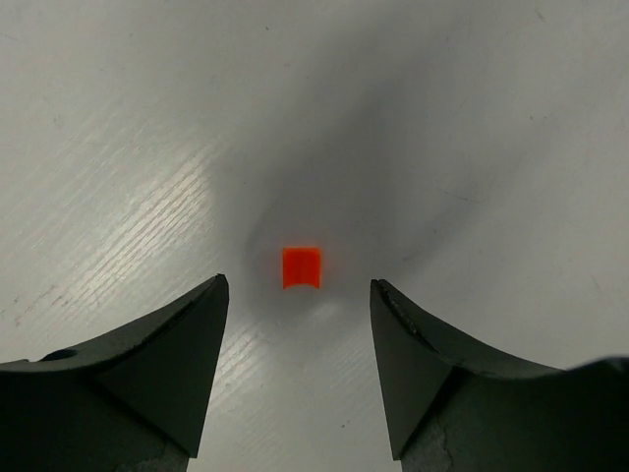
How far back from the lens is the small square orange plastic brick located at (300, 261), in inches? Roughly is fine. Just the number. 7
